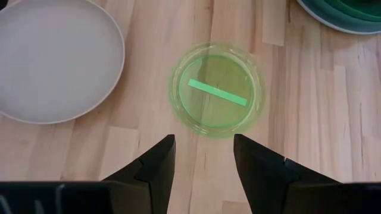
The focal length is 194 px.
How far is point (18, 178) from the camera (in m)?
0.26
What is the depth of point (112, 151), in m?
0.28
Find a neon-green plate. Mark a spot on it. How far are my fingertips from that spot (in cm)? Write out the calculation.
Where the fingertips would meet: pixel (208, 141), depth ≈ 10.9 cm
Neon-green plate: pixel (217, 89), depth ≈ 31.0 cm
Forward = object depth - fingertip depth = 31.0 - 10.9 = 20.1 cm
Right of the fingertips ≈ 3.5 cm
Down from the fingertips ≈ -4.9 cm
Total distance = √(forward² + right² + down²) = √(20.1² + 3.5² + (-4.9)²) = 21.0 cm
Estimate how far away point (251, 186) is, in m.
0.09
